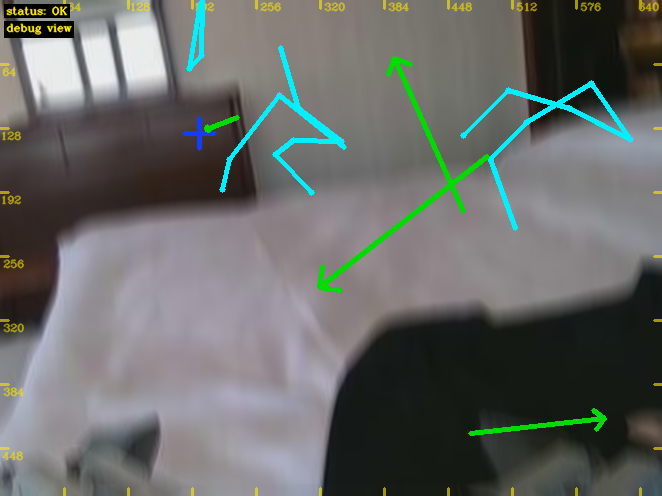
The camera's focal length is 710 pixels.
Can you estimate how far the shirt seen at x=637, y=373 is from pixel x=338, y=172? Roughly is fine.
10 feet.
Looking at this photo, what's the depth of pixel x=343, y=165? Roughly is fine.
12 feet.
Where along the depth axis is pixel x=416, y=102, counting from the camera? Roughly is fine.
12 feet.
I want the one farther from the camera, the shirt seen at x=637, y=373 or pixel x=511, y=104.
Pixel x=511, y=104.
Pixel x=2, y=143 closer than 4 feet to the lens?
No.
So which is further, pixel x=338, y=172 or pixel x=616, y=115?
Pixel x=338, y=172.
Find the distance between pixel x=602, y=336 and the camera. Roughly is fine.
2 feet.
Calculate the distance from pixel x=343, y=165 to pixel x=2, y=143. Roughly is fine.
5 feet.
